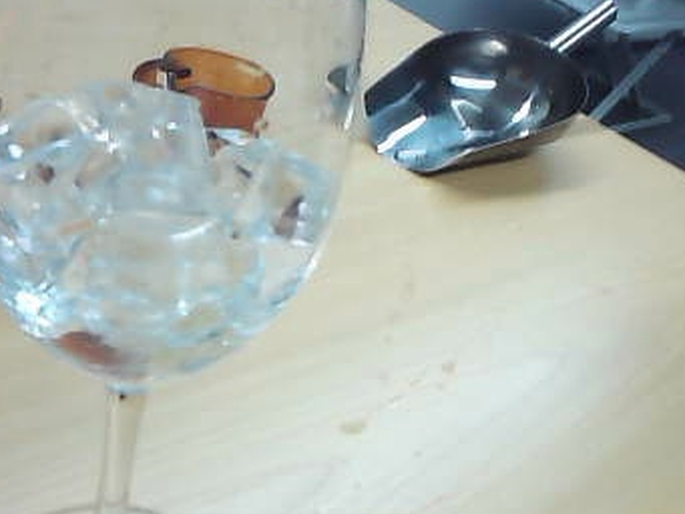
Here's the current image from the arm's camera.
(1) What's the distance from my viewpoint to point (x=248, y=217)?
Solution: 17.0 centimetres
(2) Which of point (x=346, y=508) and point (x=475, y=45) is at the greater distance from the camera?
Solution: point (x=475, y=45)
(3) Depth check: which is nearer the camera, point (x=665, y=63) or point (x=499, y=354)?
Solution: point (x=499, y=354)
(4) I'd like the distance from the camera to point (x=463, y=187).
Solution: 57.0 centimetres
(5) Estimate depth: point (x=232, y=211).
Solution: 16.8 centimetres
